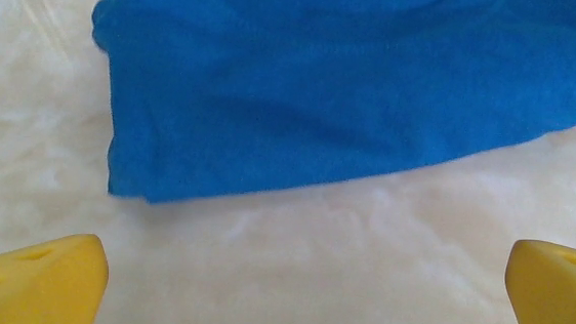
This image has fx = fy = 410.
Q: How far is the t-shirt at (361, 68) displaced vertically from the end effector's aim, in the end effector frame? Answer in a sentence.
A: That's 1.3 cm up, gripper frame.
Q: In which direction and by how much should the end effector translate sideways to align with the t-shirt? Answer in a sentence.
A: That's 2.3 cm to the right.
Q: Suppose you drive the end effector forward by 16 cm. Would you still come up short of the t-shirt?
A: no
